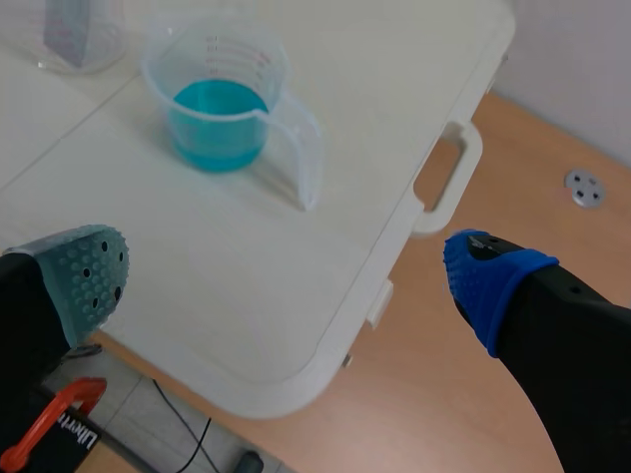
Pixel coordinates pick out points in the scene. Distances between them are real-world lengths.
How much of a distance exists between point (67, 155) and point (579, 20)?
701mm

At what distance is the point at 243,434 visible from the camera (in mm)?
446

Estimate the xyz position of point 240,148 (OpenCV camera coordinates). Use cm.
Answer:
(-5.7, -6.7, 29.6)

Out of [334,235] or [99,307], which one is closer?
[99,307]

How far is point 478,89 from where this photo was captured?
409mm

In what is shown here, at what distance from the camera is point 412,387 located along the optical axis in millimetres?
507

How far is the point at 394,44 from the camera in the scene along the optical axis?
40.8cm

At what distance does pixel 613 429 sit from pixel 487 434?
1.721 ft

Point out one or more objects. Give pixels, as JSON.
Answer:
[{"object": "blue-solution beaker", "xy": [219, 108]}]

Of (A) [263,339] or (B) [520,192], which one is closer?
(A) [263,339]

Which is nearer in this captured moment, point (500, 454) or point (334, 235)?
point (334, 235)

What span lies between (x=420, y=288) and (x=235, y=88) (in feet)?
1.254

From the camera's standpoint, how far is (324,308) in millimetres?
295

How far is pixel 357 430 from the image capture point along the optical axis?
1.561ft

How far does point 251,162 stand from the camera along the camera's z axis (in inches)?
12.84

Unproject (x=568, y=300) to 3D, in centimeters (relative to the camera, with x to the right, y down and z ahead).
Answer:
(4.8, 1.2, 7.3)

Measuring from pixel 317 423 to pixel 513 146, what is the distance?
0.576 metres

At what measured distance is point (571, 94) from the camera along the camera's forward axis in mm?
669
